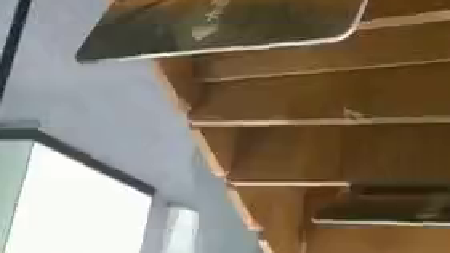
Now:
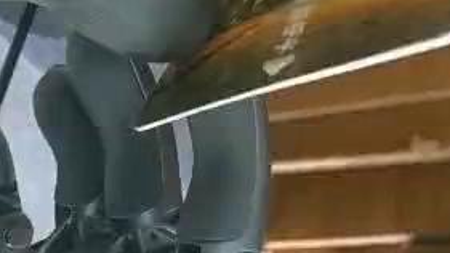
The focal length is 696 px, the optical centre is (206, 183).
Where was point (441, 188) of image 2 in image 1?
[377, 142]
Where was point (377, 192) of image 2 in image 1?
[323, 144]
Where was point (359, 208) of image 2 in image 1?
[308, 157]
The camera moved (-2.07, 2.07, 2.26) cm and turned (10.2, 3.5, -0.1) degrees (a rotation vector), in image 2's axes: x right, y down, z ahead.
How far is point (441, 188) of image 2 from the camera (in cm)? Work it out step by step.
Same point in image 1: (377, 142)
Lens distortion: small
With the camera's turn undone = (377, 142) rotated by (-10.2, -3.5, 0.1) degrees = (333, 266)
Disparity in x = 333 - 441 = -108 px
Pixels from centre = 333 - 206 = 127 px
Depth = (focal length * move right - pixels from centre * move ahead) / disparity = (696 * (-2.07) - 127 * 2.26) / (-108) = (-1440.72 - 287.02) / (-108) = -1727.74 / (-108) = 16.0 cm
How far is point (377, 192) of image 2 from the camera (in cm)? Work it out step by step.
Same point in image 1: (323, 144)
Lens distortion: small
With the camera's turn undone = (323, 144) rotated by (-10.2, -3.5, 0.1) degrees = (280, 268)
Disparity in x = 280 - 377 = -97 px
Pixels from centre = 280 - 206 = 74 px
Depth = (focal length * move right - pixels from centre * move ahead) / disparity = (696 * (-2.07) - 74 * 2.26) / (-97) = (-1440.72 - 167.24) / (-97) = -1607.96 / (-97) = 16.6 cm
